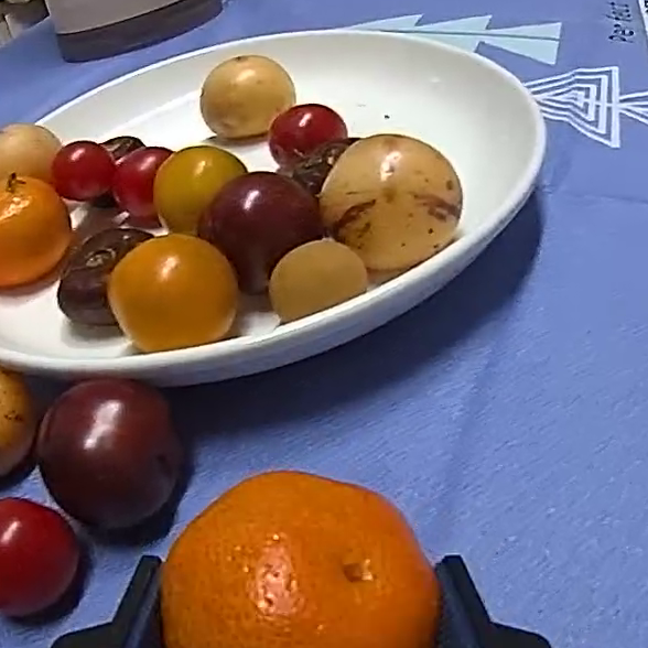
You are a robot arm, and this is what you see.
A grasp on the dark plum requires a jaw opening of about 4.0 centimetres.
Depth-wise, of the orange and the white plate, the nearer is the orange.
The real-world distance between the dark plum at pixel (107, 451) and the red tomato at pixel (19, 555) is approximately 3.5 centimetres.
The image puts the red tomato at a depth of 15.4 centimetres.
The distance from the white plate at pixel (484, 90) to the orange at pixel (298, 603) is 25.1 centimetres.
